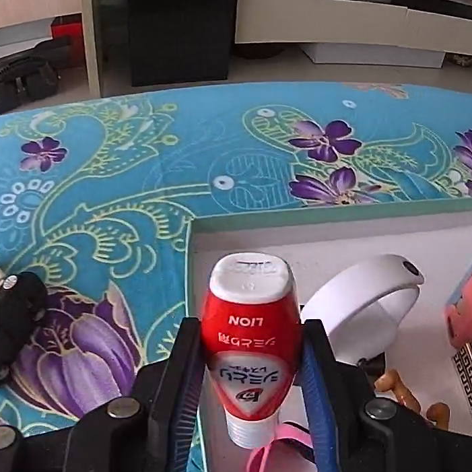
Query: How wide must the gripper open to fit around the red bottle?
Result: 26 millimetres
